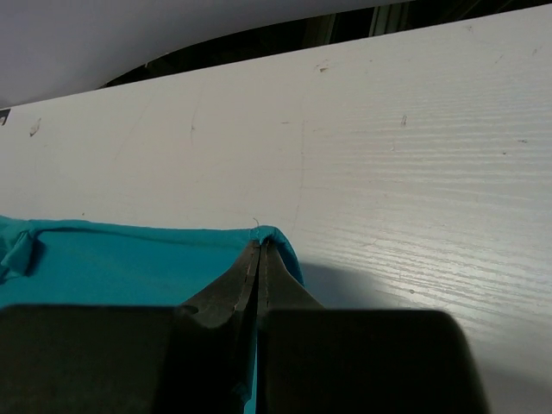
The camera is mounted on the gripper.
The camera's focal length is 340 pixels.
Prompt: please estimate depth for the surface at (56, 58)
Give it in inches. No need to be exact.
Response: 18

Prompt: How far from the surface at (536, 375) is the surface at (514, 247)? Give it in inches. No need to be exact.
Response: 2

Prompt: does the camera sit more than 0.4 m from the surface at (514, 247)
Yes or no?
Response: No

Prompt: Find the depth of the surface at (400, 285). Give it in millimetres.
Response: 184

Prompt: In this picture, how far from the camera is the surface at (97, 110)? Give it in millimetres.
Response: 438

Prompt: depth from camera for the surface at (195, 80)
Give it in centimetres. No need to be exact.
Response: 34

